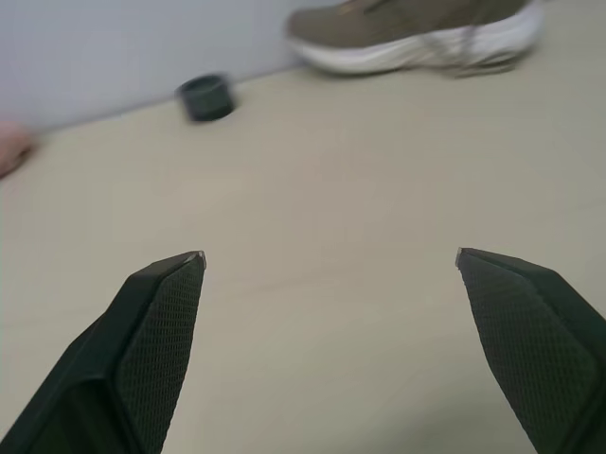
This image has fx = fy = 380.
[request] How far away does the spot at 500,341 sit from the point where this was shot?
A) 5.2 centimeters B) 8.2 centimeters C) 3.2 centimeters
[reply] B) 8.2 centimeters
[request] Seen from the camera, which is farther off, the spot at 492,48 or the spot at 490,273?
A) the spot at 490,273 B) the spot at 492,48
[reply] B) the spot at 492,48
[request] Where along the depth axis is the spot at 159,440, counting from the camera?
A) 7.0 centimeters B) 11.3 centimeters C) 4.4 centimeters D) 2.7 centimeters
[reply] A) 7.0 centimeters
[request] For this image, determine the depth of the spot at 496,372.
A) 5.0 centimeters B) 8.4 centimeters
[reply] B) 8.4 centimeters
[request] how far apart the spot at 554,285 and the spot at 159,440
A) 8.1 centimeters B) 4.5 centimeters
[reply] A) 8.1 centimeters
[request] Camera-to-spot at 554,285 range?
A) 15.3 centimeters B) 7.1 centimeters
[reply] B) 7.1 centimeters
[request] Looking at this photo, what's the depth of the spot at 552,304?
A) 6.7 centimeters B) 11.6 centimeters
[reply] A) 6.7 centimeters
